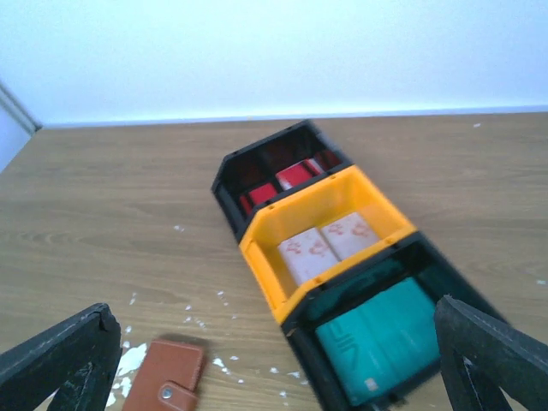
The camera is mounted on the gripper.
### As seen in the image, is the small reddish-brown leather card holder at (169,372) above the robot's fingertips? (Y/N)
N

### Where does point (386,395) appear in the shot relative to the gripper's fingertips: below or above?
below

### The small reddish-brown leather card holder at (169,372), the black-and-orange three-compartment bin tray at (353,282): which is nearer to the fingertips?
the black-and-orange three-compartment bin tray

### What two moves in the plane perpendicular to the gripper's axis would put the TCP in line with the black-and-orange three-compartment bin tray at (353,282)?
right by 81 millimetres / down by 155 millimetres

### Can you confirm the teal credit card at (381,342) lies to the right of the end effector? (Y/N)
Y

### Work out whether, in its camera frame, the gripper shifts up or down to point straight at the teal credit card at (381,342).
down

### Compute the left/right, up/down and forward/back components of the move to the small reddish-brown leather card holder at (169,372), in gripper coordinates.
left by 120 millimetres / down by 264 millimetres / forward by 185 millimetres

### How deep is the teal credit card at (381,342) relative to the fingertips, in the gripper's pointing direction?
187 millimetres

